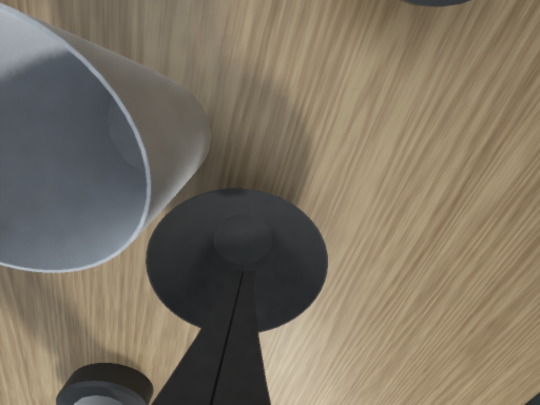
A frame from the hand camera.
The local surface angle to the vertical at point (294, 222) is 40°.
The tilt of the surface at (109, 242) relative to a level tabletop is 90°.
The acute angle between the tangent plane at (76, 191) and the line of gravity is 1°.
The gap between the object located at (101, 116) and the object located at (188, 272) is 0.006 m.
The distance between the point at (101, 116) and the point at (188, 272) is 0.118 m.
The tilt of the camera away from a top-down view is 23°.
